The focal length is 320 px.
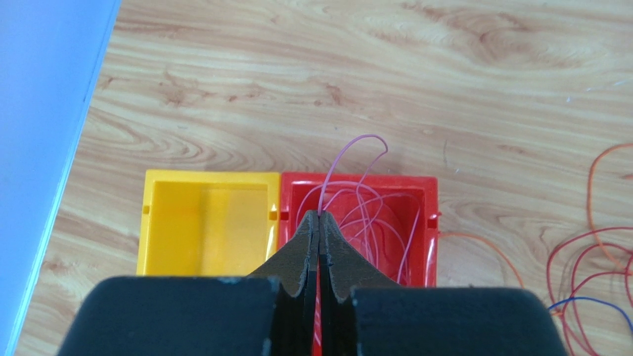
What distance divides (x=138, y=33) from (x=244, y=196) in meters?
0.242

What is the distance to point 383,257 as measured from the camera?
0.311 meters

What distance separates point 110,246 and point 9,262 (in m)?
0.146

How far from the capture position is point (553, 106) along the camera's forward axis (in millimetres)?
305

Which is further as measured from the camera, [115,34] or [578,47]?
[115,34]

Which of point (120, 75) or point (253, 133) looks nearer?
point (253, 133)

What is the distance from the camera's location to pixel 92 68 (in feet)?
1.380

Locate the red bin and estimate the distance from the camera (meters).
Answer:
[421,194], 0.242 meters

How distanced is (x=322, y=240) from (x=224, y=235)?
25.6 cm

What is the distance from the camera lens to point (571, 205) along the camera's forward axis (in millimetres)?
293

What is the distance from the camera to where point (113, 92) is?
1.244ft

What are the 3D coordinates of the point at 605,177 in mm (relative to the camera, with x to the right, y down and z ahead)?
(261, -3, 291)

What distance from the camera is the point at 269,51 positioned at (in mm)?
355

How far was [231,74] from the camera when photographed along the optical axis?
1.176 feet

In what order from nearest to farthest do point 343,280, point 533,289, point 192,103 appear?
point 343,280 → point 533,289 → point 192,103

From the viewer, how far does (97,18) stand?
422 mm

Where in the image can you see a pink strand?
[362,137]

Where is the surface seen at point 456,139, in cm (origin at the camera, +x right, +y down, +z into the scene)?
(13.3, -4.1, 31.5)

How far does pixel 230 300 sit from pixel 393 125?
0.313 meters
